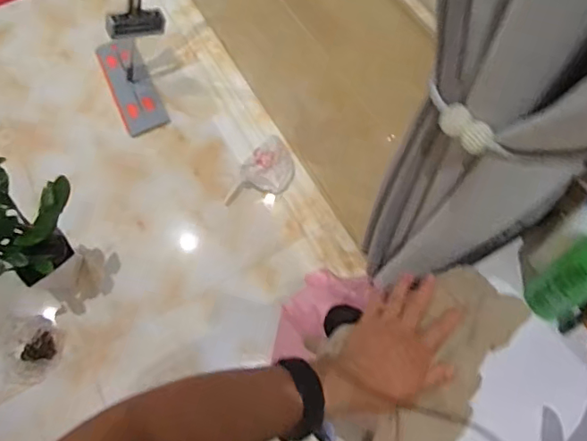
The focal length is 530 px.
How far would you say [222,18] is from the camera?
203.7 cm

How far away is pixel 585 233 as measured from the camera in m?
0.49

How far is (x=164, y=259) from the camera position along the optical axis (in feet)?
5.34

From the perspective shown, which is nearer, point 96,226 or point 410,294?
point 410,294

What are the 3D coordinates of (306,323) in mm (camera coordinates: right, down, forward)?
(19, 153, 846)

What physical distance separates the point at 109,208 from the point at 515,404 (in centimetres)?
136.1

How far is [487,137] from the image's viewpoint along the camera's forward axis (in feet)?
1.47

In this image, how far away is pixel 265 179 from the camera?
1641mm

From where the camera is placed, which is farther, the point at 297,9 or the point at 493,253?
the point at 297,9

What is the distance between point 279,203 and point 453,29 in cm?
123.8

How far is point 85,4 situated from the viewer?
211.5 centimetres

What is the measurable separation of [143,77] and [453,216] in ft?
5.39

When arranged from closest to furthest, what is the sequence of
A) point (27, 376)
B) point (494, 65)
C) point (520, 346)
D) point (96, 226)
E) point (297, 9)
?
point (494, 65)
point (520, 346)
point (27, 376)
point (96, 226)
point (297, 9)

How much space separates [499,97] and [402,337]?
0.27 metres

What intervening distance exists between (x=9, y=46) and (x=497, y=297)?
2.07 m

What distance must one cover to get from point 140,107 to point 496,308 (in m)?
1.58

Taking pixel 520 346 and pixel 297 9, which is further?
pixel 297 9

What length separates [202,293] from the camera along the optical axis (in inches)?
62.95

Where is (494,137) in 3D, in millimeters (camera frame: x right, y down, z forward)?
(174, -73, 453)

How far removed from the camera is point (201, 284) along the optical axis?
1.60m

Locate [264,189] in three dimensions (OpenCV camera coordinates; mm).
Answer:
(-92, -101, 1639)

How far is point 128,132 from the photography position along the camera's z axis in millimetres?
1821

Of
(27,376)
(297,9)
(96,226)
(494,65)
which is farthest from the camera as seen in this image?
(297,9)
